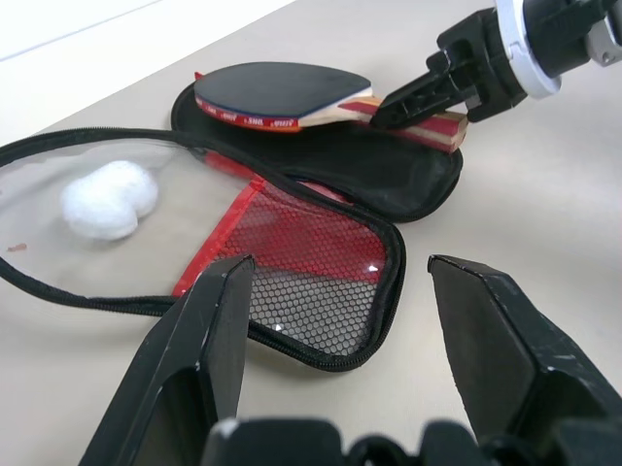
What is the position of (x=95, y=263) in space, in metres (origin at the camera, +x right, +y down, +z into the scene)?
(-0.129, 0.018, 0.228)

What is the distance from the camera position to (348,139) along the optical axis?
30.1 centimetres

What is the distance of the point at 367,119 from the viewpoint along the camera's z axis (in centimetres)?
28.5

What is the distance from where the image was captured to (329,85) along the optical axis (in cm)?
31.3

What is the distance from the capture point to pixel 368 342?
0.588 feet

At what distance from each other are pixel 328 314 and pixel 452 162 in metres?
0.154

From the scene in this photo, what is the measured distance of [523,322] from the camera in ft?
0.215

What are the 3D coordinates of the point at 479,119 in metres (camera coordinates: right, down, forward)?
(0.107, -0.073, 0.241)

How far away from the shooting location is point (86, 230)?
0.741 ft

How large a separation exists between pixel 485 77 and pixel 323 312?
163 millimetres

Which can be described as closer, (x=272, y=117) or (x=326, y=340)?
(x=326, y=340)

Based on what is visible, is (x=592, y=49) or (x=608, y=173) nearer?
(x=592, y=49)

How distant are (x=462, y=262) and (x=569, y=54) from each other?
178mm

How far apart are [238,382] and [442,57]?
0.722 ft

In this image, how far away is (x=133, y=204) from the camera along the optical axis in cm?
23.9

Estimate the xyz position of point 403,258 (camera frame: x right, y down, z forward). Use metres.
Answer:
(0.053, 0.014, 0.219)

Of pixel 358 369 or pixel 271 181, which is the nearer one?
pixel 358 369

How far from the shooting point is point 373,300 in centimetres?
20.1

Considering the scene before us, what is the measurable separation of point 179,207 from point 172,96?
15.3 centimetres

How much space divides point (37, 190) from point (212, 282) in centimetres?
26.1

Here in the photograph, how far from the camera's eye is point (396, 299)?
7.78 inches
